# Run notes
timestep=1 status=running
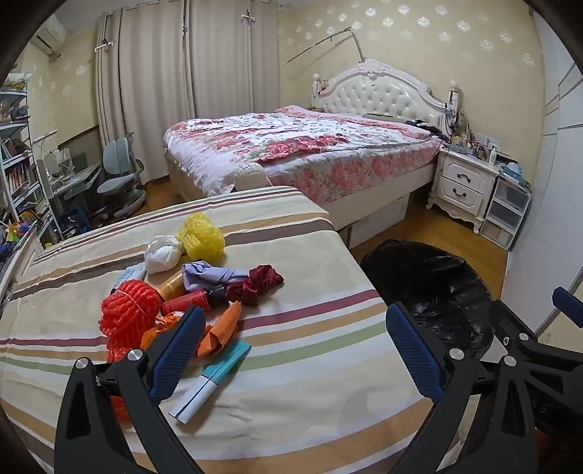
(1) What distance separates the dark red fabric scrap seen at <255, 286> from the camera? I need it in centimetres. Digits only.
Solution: 21.7
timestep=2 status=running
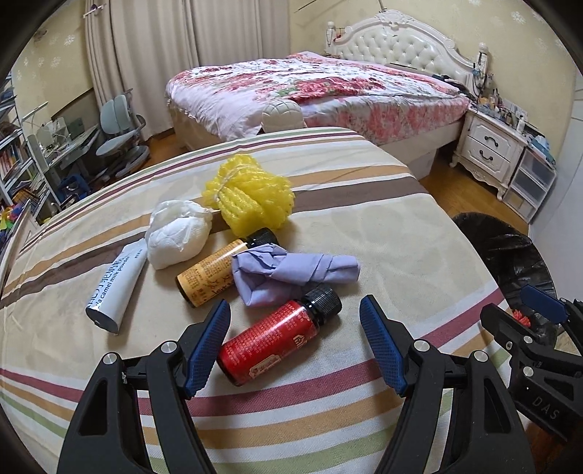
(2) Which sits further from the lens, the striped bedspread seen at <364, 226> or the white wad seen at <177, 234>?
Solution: striped bedspread
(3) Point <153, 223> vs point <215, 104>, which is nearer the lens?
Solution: point <153, 223>
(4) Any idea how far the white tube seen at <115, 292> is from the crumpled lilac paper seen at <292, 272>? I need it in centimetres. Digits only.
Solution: 12.3
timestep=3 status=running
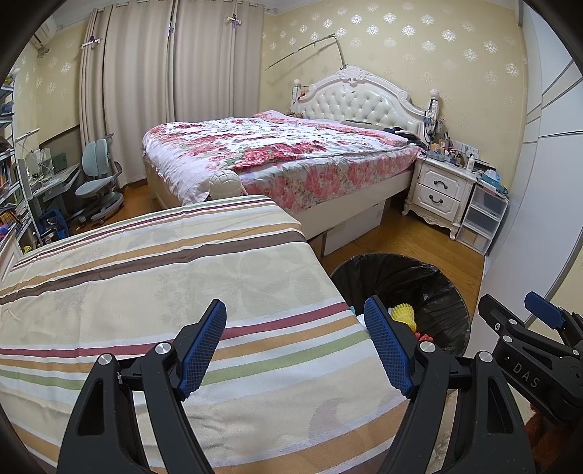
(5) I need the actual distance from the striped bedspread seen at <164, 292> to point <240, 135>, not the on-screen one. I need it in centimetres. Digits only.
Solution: 114.5
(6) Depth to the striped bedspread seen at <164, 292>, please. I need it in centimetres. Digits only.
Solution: 23.3
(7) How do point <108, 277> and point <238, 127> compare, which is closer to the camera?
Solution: point <108, 277>
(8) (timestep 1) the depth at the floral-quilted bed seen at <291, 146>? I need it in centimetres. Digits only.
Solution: 74.9
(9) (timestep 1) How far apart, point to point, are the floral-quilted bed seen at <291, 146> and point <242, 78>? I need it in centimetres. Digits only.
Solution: 255.3
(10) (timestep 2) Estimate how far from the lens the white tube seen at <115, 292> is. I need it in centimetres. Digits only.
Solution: 11.4
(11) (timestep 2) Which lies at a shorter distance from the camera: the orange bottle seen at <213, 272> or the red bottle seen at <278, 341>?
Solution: red bottle
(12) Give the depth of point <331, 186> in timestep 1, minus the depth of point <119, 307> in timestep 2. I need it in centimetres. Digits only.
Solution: 72.9
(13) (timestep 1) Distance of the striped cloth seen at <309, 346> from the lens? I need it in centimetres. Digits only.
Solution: 18.1
